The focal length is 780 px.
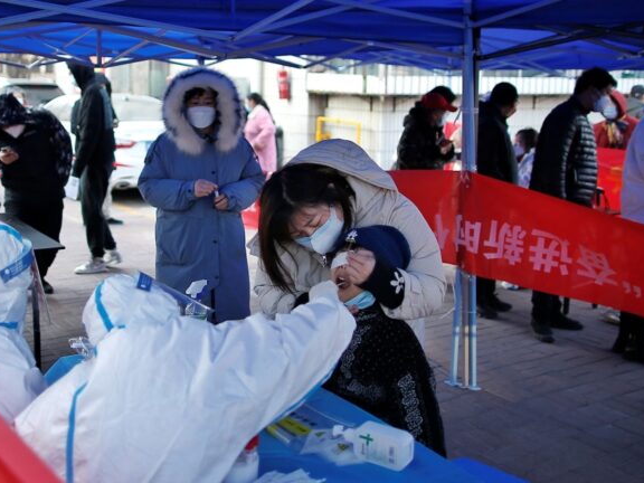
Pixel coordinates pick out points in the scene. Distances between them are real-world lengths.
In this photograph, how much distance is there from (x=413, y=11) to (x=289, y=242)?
2.26m

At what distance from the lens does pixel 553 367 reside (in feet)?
17.6

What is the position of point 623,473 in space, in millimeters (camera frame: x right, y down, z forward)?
(1467, 1130, 3840)

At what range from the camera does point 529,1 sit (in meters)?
4.14

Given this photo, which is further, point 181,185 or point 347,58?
point 347,58

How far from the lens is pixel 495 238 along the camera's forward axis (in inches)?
177

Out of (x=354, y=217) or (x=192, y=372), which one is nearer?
(x=192, y=372)

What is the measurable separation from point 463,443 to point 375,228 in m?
2.05

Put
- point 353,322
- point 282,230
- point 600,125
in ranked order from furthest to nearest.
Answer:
point 600,125 > point 282,230 > point 353,322

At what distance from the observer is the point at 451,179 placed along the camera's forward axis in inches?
183

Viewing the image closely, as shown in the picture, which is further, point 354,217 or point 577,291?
point 577,291

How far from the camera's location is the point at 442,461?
2092 millimetres

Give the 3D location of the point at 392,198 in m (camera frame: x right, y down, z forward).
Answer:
(0.24, -0.15, 2.68)

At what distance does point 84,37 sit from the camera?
6611 mm

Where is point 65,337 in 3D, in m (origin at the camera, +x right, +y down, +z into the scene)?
(-1.86, 0.69, 5.64)

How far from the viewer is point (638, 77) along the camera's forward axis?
59.9ft

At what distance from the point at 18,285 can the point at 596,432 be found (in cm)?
333

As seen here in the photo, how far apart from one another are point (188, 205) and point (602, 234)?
2.28m

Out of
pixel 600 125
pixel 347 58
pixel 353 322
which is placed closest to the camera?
pixel 353 322

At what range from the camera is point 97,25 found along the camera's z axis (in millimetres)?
4300

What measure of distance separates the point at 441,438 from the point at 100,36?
15.5ft

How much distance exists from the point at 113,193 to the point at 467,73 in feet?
30.6

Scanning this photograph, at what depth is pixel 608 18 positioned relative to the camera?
13.8 ft
